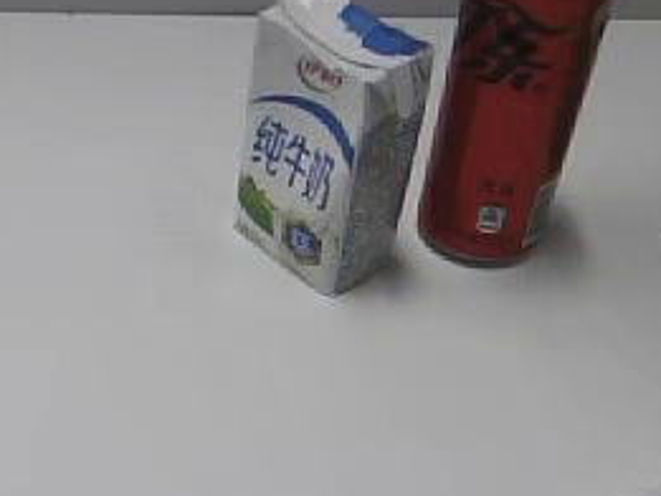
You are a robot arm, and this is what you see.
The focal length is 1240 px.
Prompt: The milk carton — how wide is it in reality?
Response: 2.6 inches.

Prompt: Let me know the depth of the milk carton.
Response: 17.6 inches.

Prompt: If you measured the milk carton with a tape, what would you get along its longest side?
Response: 4.3 inches.

